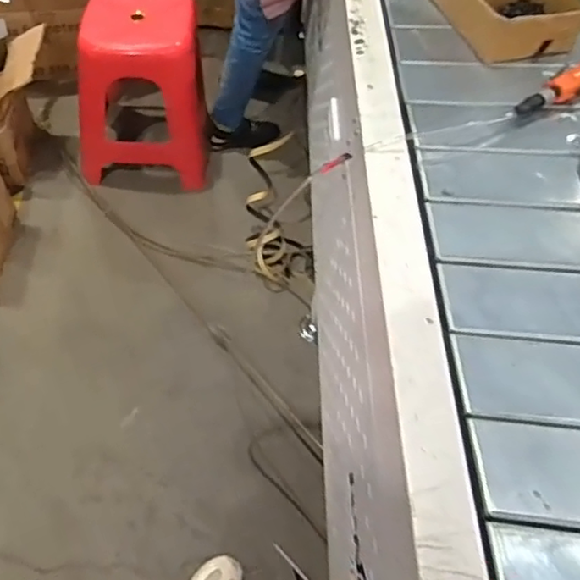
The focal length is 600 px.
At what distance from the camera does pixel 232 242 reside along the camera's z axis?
203.3cm

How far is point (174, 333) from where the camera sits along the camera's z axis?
1.424 meters

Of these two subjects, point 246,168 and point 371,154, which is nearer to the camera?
point 371,154

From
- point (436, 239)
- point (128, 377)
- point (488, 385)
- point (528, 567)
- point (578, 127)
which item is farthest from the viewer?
point (128, 377)

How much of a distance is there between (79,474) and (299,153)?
116.1cm

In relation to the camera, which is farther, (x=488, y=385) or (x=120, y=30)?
(x=120, y=30)

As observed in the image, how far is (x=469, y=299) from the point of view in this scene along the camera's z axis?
818 mm

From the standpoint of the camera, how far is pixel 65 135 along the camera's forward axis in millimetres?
1918

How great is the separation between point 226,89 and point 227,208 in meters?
0.419

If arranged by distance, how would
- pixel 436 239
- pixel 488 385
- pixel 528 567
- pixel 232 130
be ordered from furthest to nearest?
pixel 232 130
pixel 436 239
pixel 488 385
pixel 528 567

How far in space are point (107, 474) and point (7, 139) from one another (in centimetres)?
94.4

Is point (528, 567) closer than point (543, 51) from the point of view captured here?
Yes

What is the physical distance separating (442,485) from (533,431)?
115 millimetres

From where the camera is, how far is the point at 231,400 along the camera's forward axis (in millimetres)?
1413

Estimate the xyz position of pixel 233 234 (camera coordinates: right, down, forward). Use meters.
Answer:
(-0.203, -0.194, 2.031)

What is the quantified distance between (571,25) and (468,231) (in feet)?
1.463

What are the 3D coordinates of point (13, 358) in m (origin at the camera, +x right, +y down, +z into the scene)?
(-0.684, 0.172, 1.412)

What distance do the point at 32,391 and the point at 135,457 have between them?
295 millimetres

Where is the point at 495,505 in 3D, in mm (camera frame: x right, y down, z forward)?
(186, 204, 703)

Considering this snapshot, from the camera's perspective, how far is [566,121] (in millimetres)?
1027

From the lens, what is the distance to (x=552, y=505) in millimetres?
708

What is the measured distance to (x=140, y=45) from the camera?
1498 mm

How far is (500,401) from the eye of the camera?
76.1cm
